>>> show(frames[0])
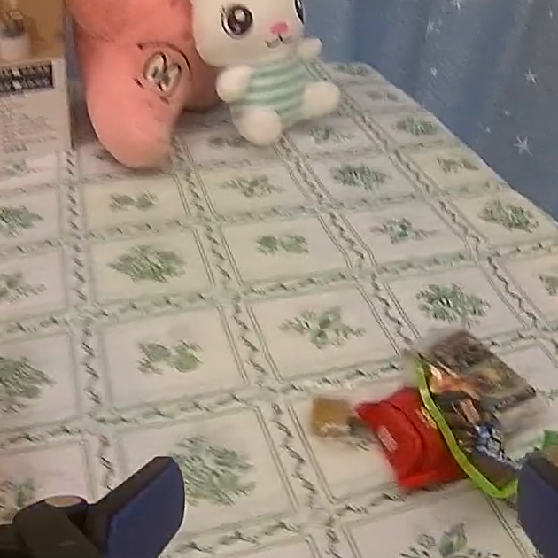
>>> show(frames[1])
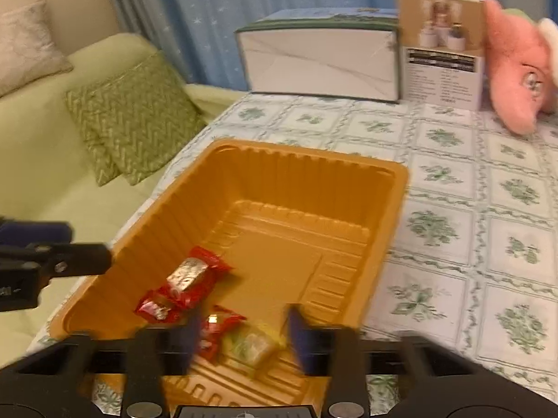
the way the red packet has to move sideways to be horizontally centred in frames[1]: right.
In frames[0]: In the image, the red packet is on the right.
